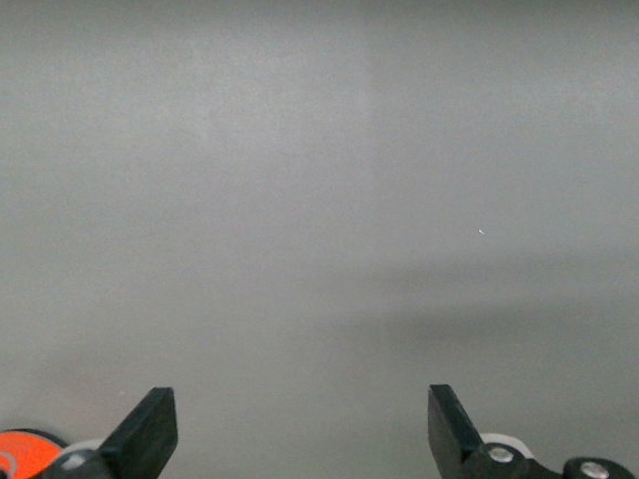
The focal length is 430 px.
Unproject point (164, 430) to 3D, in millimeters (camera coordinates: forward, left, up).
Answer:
(143, 52, -64)

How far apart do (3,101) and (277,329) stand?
1.485ft

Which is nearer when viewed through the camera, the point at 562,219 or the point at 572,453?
the point at 562,219

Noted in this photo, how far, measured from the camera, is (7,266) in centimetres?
58.9

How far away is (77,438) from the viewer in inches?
24.74

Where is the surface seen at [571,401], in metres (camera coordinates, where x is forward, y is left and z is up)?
(0.598, -0.360, -0.231)

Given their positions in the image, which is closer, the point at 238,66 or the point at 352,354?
the point at 238,66

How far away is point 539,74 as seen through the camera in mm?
529

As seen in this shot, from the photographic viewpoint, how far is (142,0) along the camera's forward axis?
1.736ft

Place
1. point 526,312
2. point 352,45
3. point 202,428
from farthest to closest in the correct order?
point 202,428 → point 526,312 → point 352,45

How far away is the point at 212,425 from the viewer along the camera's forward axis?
24.40 inches

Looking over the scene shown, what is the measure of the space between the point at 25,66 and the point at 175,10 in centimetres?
20.1

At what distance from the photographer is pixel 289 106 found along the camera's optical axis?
21.44 inches

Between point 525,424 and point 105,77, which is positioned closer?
point 105,77

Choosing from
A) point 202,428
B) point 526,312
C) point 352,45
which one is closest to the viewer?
point 352,45

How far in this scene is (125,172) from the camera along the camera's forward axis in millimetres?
564

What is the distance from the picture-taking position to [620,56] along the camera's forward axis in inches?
20.58

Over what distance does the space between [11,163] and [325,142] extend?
406 mm

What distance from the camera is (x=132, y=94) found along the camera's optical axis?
1.797 feet

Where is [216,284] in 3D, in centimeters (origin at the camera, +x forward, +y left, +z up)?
(58.5, 13.9, -6.0)

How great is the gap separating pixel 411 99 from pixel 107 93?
379 millimetres

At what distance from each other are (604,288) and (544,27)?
347 millimetres

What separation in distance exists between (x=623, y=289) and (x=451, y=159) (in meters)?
0.298
